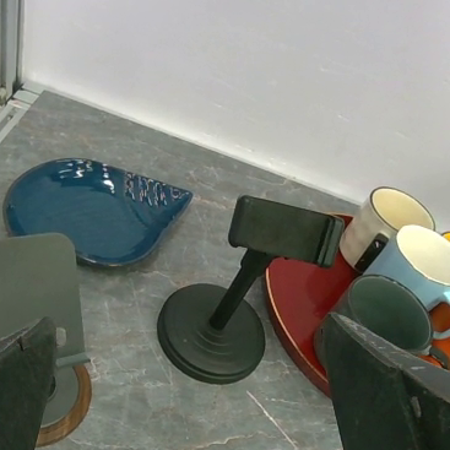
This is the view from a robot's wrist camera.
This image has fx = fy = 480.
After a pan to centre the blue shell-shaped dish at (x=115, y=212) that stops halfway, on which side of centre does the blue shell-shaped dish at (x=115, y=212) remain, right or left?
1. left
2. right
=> 1. left
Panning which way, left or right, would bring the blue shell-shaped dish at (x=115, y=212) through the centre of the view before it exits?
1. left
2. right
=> 1. left
